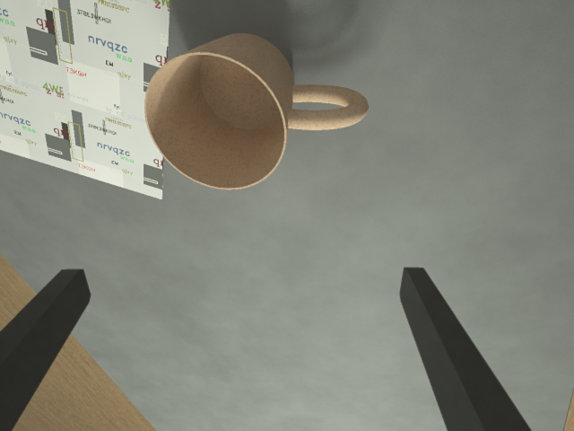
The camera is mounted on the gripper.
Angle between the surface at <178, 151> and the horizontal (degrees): 85 degrees
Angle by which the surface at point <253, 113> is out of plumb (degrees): 90 degrees
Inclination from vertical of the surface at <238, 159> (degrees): 6 degrees
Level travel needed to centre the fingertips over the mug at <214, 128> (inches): 2 in
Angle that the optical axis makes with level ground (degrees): 51 degrees
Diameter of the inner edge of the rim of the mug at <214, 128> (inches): 3 in
